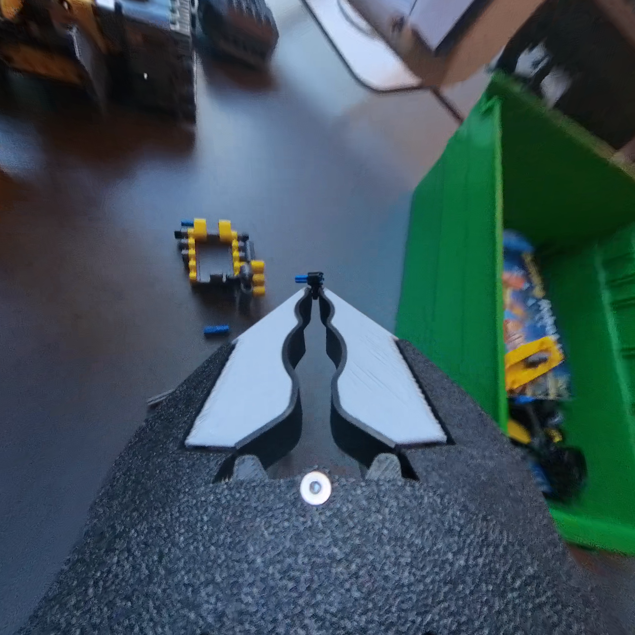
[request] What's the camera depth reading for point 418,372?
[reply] The camera is 83 millimetres from point 418,372.
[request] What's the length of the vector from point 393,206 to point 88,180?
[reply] I'd say 245 millimetres.
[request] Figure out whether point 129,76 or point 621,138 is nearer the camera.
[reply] Point 129,76, it seems.
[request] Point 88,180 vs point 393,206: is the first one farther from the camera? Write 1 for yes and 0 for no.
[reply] 0
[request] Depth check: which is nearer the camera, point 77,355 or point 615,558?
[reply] Point 77,355 sits closer.
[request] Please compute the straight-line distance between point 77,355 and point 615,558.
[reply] The distance is about 439 millimetres.
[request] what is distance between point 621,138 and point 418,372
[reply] 2077 millimetres or so.
